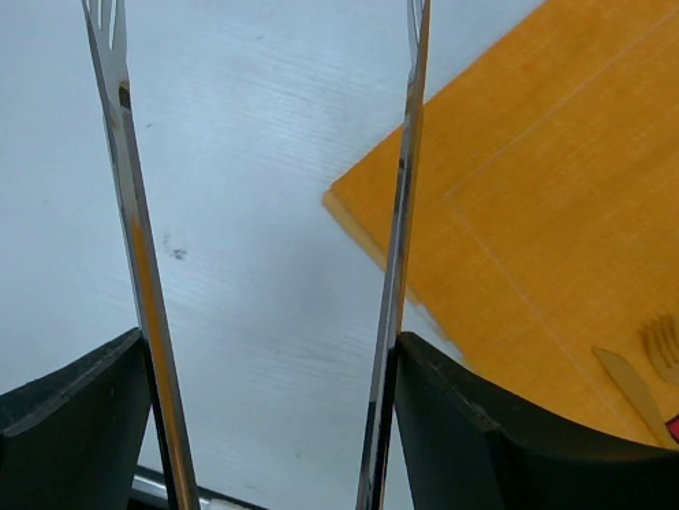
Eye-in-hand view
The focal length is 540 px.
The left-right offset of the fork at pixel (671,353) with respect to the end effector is 22.4cm to the right.
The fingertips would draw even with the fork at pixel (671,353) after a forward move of 8.1cm.
